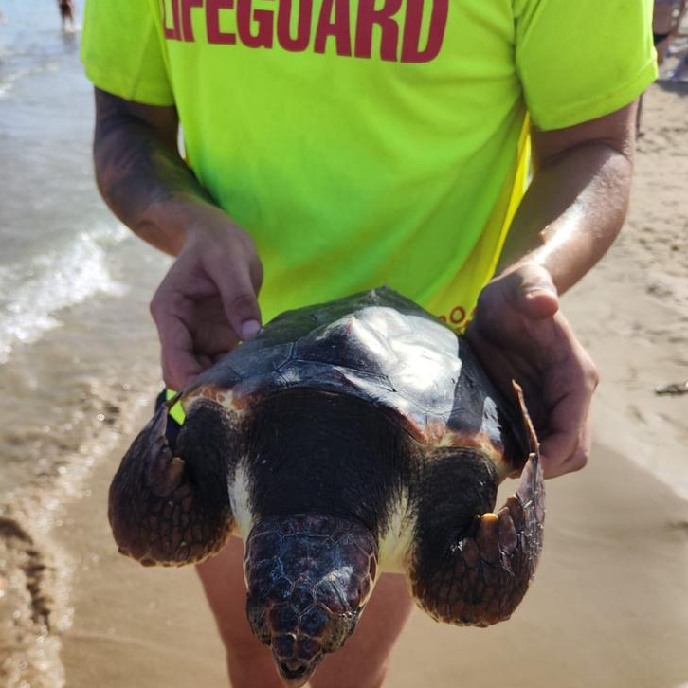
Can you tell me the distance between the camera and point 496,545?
3.24 ft

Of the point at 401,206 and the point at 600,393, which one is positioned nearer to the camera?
the point at 401,206

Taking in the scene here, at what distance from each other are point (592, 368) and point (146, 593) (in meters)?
2.06

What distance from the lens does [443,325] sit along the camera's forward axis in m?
1.25

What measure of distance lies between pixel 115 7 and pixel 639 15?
3.18ft

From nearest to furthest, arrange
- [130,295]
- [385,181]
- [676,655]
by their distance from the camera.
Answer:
[385,181], [676,655], [130,295]

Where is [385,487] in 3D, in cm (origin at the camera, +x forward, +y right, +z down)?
(101, 5, 19)

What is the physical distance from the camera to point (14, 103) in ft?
39.2

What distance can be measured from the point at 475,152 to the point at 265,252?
1.43 ft

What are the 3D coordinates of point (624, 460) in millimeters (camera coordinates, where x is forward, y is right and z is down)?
(3208, 1177, 487)

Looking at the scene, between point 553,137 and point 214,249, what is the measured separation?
2.18 feet

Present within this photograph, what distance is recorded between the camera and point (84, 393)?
3973 mm

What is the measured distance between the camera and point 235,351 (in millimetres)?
1164

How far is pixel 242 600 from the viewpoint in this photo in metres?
1.61

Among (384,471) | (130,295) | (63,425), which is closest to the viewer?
(384,471)

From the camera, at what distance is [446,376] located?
1.09 meters

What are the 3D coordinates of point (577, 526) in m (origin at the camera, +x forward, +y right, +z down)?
(2.90, 0.88, 0.69)

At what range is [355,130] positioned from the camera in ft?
4.31

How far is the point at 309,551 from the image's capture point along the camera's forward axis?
0.90m

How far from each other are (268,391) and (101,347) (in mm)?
3689

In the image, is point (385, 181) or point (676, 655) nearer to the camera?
point (385, 181)

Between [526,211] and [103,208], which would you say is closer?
[526,211]

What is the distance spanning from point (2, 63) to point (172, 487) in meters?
18.5
